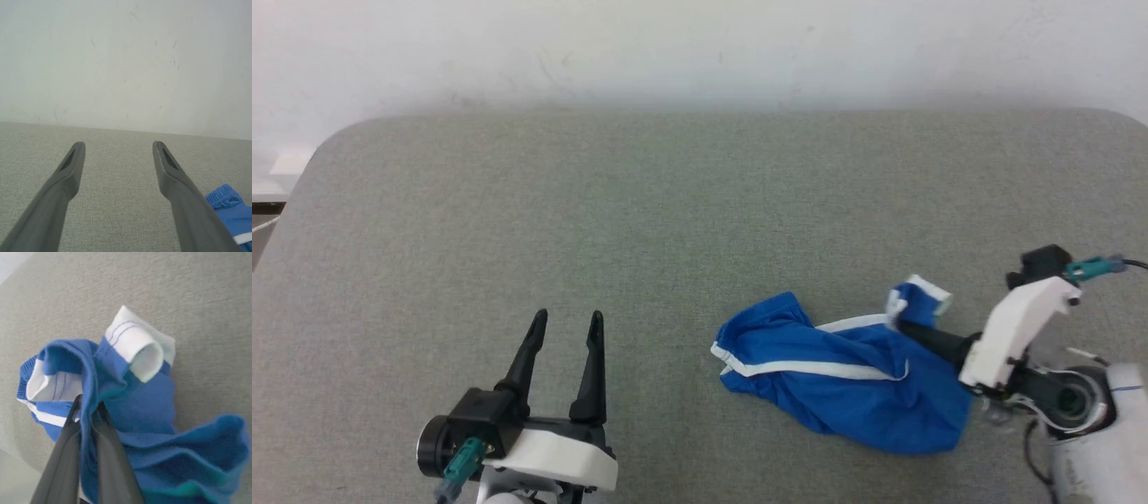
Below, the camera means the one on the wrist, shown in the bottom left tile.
**How far away from the viewer does the surface at (245, 419) sit, in inches? Format: JSON**
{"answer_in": 5.4}

**How far away from the viewer does the surface at (48, 447) sit, in inches? Format: JSON**
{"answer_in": 9.4}

**How far away from the viewer does the surface at (187, 404) sit, in inches? Format: JSON**
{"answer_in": 6.1}

**How far away from the viewer does the surface at (142, 343) sit, in inches? Format: JSON**
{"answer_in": 3.2}

